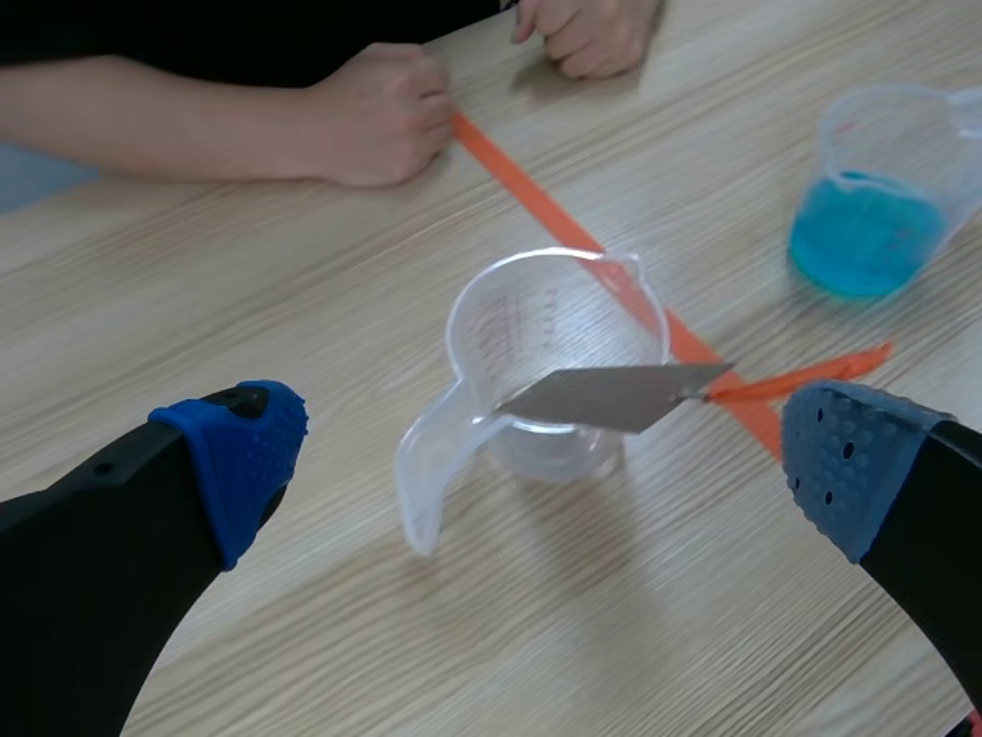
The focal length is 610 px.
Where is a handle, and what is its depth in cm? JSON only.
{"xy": [451, 430], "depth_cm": 24.1}
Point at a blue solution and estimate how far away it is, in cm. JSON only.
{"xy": [864, 241], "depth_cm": 31.8}
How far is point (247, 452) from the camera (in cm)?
9.6
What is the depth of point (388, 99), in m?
0.398
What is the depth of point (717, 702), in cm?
25.2
